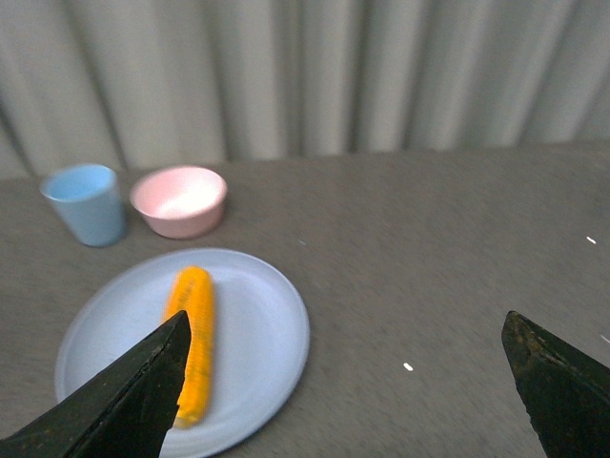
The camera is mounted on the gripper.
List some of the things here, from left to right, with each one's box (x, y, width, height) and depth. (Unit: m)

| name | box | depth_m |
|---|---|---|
| gray curtain | [0, 0, 610, 178] | 0.558 |
| blue cup | [40, 164, 86, 83] | 0.441 |
| light gray plate | [55, 248, 255, 210] | 0.387 |
| pink bowl | [131, 166, 96, 73] | 0.568 |
| yellow corn cob | [162, 266, 52, 161] | 0.372 |

